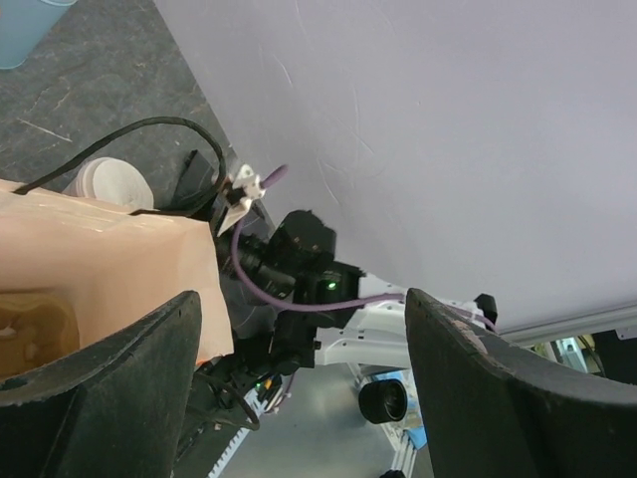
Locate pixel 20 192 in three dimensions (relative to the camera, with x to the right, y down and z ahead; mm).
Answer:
(-176, -27, 247)

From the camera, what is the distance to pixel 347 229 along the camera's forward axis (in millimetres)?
912

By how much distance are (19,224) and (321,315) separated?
33.1 cm

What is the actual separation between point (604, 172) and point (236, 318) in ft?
2.12

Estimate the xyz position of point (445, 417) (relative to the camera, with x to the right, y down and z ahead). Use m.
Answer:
(0.031, 0.043, 0.105)

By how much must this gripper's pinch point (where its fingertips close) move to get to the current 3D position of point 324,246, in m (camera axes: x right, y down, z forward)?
(0.013, -0.011, 0.326)

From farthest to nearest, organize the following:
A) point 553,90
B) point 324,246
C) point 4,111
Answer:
1. point 553,90
2. point 4,111
3. point 324,246

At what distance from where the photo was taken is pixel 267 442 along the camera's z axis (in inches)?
27.42

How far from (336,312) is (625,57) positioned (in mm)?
577

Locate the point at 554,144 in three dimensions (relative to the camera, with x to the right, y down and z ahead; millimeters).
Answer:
(392, -156, 722)

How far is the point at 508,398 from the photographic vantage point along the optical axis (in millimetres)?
73

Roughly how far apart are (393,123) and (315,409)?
1.847ft

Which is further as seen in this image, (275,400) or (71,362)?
(275,400)

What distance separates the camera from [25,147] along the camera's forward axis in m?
0.52

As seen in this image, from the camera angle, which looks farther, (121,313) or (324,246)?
(324,246)

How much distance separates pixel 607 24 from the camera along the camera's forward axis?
64.0 centimetres

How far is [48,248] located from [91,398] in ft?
1.07

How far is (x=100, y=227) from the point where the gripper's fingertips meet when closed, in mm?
238

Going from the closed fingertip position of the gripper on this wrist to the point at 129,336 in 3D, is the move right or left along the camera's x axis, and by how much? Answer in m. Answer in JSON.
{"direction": "left", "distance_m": 0.038}

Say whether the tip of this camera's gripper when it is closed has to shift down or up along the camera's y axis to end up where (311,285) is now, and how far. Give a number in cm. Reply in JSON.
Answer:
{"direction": "down", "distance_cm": 3.5}

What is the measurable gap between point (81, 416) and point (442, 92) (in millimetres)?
782

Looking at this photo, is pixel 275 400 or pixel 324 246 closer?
pixel 324 246

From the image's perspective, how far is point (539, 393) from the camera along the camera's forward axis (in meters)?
0.06

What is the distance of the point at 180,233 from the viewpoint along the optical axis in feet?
1.15

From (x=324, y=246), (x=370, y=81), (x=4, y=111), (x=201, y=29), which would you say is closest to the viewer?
(x=324, y=246)

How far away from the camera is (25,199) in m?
0.26

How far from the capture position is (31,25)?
48.2cm
